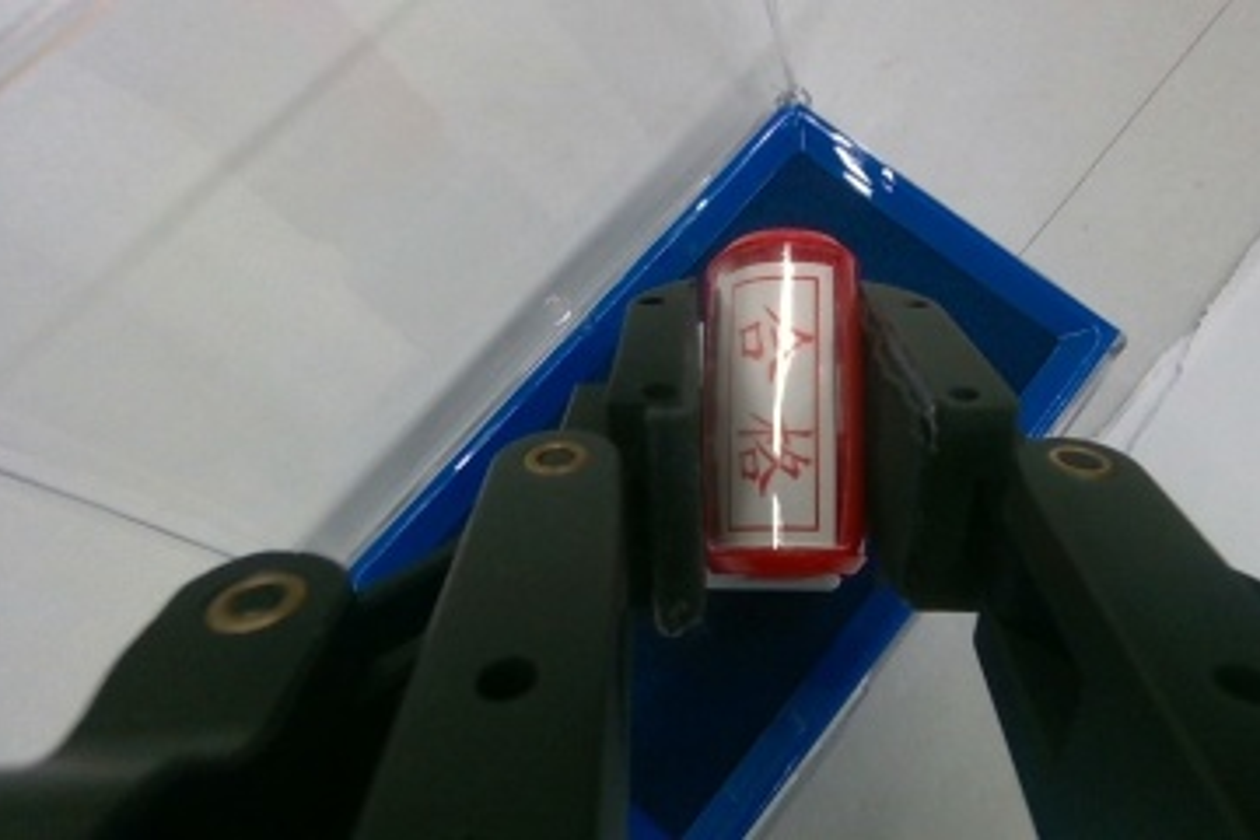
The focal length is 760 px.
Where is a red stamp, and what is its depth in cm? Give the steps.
Location: (782, 411)
Edges: (782, 229), (782, 582)
Span in pixels = 582 - 229 = 353 px
Actual span ≈ 4.8 cm
Distance from the camera = focal length · actual span / span in pixels = 760 · 4.8 / 353 = 10.3 cm
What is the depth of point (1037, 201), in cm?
17.1
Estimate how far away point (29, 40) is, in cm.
18.2
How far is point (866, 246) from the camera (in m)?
0.154
